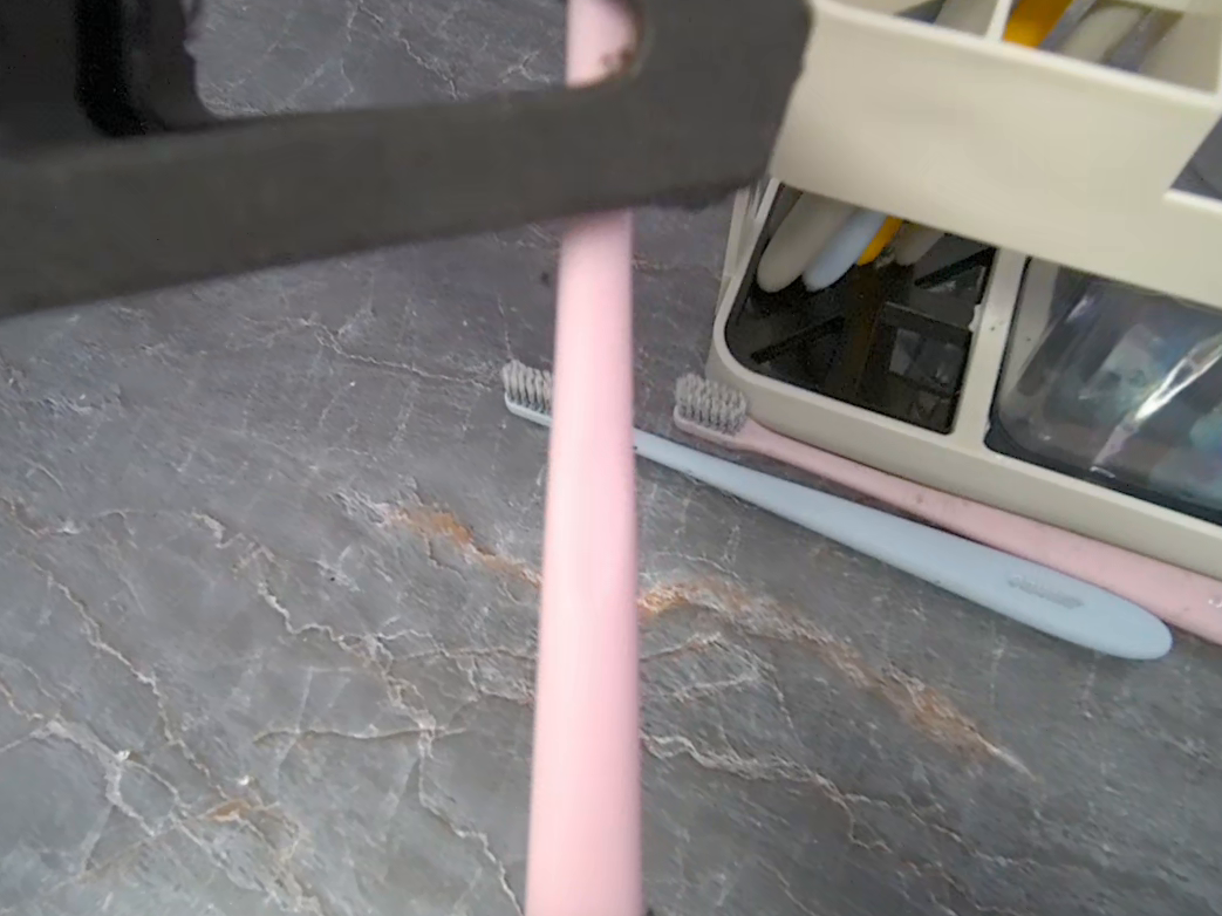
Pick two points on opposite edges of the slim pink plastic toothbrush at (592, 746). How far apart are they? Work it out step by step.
Real size ≈ 1.1 cm
Edge pixels: (533, 746), (640, 746)
Size in pixels = 640 − 533 = 107 px
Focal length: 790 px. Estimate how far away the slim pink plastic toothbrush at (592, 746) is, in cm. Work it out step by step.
Depth = focal length × real size / size in pixels = 790 × 1.1 / 107 = 8.1 cm
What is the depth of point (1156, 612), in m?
0.20
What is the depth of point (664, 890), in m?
0.19
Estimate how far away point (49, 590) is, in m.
0.23
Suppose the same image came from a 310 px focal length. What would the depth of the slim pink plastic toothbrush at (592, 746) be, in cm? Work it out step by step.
Depth = focal length × real size / size in pixels = 310 × 1.1 / 107 = 3.2 cm
